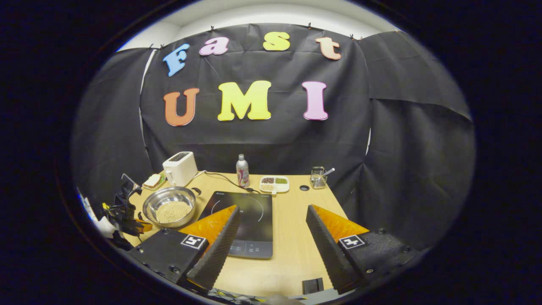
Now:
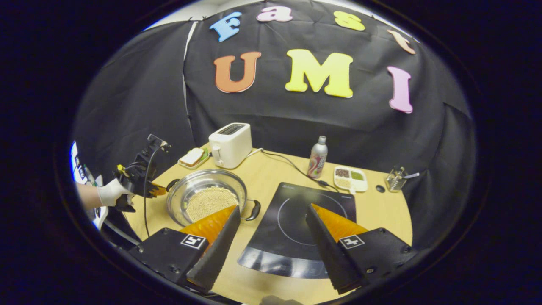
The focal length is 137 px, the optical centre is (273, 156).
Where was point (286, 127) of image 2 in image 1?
[221, 151]
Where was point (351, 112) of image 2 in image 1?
[271, 130]
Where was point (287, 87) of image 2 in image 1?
[219, 118]
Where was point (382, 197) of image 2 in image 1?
[304, 194]
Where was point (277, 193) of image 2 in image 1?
[211, 198]
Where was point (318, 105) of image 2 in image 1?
[244, 129]
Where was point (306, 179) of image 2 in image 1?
[237, 188]
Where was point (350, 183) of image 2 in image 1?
[273, 187]
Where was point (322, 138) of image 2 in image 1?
[241, 155]
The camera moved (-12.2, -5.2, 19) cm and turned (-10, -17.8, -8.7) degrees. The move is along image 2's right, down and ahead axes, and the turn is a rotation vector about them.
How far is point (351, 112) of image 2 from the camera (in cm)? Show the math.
In image 1: (271, 130)
Lens distortion: too large to triangulate
Depth by eye ≈ 59.5 cm
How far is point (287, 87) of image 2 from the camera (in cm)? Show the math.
In image 1: (219, 118)
Lens distortion: too large to triangulate
Depth by eye ≈ 66.4 cm
